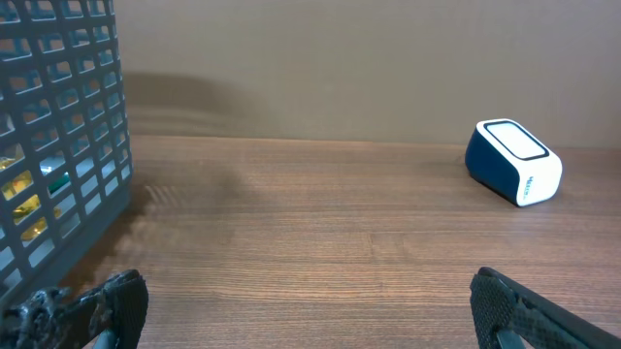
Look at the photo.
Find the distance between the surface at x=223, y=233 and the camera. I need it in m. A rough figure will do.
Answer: 0.37 metres.
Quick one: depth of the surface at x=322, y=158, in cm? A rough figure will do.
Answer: 54 centimetres.
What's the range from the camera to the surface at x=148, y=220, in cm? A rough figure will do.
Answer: 39 centimetres.
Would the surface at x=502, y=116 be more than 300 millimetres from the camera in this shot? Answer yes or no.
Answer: Yes.
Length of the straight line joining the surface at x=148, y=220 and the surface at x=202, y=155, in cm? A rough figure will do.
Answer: 18 centimetres.
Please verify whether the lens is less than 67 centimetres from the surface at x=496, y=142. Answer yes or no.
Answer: Yes.
